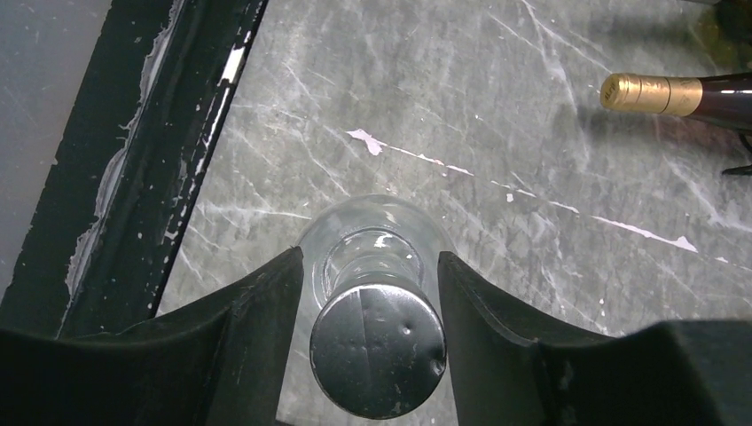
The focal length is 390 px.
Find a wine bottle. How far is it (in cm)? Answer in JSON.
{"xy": [711, 99], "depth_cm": 28.9}
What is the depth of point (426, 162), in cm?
33.4
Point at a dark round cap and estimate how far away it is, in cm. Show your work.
Pixel: (377, 336)
Endpoints: (310, 351), (445, 351)
Apparent size = 445 - 310 = 135 px
Actual size ≈ 3.2 cm
Depth = focal length * actual size / apparent size = 390 * 3.2 / 135 = 9.2 cm
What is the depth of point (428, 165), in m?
0.33
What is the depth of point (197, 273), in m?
0.32
